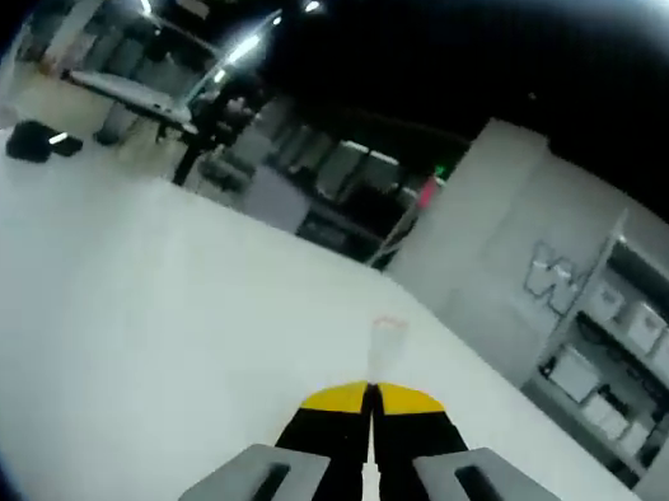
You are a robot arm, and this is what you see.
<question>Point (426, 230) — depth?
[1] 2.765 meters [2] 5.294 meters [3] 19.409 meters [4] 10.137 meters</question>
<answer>[1] 2.765 meters</answer>
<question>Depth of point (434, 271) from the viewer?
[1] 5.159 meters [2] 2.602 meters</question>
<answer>[2] 2.602 meters</answer>
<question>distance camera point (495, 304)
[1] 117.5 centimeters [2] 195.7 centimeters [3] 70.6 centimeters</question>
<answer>[2] 195.7 centimeters</answer>
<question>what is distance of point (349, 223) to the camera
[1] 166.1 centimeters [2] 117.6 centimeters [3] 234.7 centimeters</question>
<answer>[3] 234.7 centimeters</answer>
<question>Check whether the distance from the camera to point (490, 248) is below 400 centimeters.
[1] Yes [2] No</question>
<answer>[1] Yes</answer>
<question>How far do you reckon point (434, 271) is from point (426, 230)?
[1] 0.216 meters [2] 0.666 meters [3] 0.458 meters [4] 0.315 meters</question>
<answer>[3] 0.458 meters</answer>
